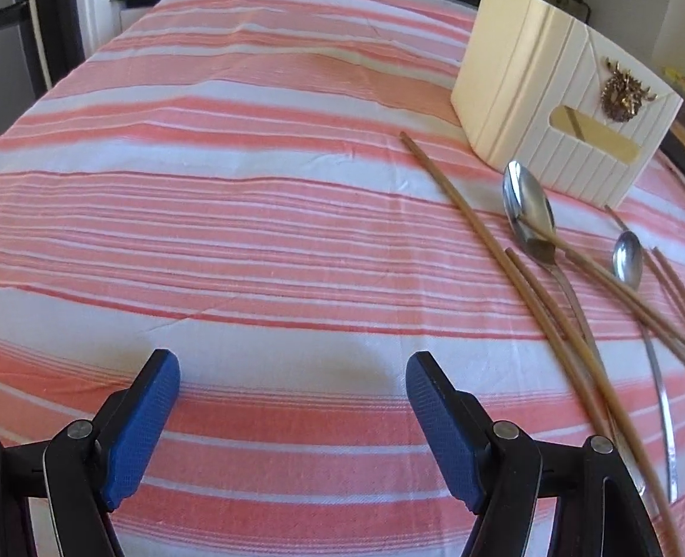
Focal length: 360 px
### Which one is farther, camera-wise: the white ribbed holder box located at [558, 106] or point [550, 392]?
The white ribbed holder box located at [558, 106].

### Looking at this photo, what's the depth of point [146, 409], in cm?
Around 8.1 centimeters.

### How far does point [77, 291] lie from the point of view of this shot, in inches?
Around 4.7 inches.

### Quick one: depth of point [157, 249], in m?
Around 0.142 meters.

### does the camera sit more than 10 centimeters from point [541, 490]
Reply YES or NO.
NO.

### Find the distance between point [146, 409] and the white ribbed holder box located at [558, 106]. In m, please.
Around 0.268 meters.

